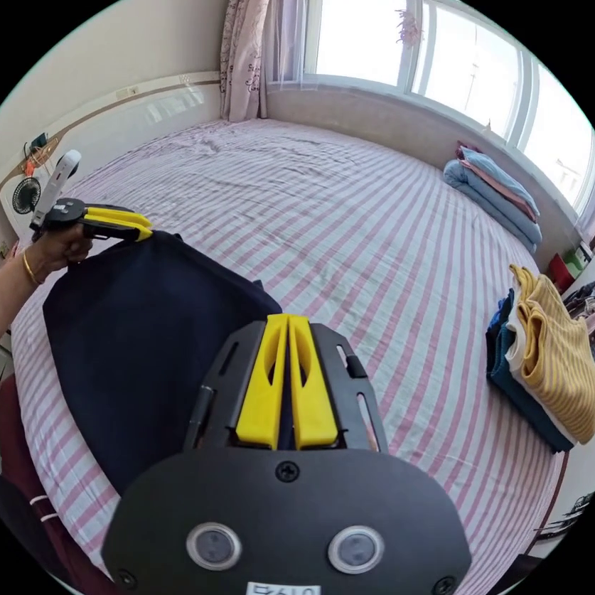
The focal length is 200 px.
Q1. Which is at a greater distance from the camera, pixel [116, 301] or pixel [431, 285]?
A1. pixel [431, 285]

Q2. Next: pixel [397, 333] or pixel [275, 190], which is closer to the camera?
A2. pixel [397, 333]

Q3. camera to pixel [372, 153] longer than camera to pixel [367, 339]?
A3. yes

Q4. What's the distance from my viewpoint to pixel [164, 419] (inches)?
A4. 7.2

